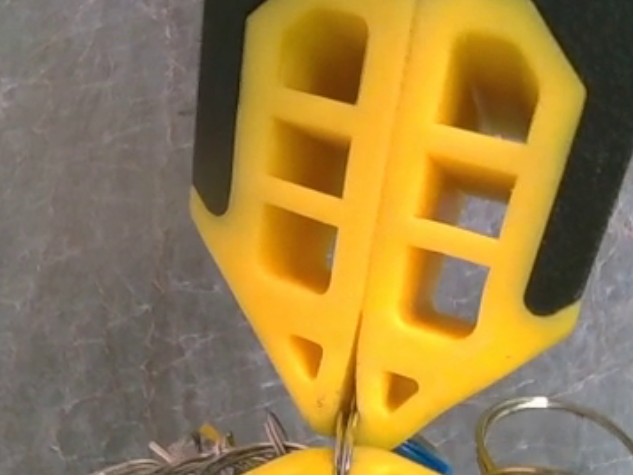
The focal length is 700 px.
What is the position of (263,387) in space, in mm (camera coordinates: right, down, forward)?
(-21, 58, 274)

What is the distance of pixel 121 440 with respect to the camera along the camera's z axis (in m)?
0.271

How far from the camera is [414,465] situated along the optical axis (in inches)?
3.30

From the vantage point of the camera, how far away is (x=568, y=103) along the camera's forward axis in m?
0.070

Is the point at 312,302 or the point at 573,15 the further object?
the point at 312,302

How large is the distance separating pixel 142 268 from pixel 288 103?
0.776ft

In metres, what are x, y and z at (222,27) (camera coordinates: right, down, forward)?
(-0.011, -0.025, 0.083)

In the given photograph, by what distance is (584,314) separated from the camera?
0.271 meters

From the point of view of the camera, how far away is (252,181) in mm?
88

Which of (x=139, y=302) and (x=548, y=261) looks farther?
(x=139, y=302)

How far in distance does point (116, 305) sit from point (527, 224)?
25.0cm

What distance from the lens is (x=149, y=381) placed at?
28.1 centimetres

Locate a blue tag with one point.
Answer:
(428,459)

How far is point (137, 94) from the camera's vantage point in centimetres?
35.4

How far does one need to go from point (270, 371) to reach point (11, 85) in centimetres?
21.5

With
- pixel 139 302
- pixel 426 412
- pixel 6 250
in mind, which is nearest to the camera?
pixel 426 412

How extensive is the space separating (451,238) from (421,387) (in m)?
0.020

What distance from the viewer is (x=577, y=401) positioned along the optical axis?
256 millimetres
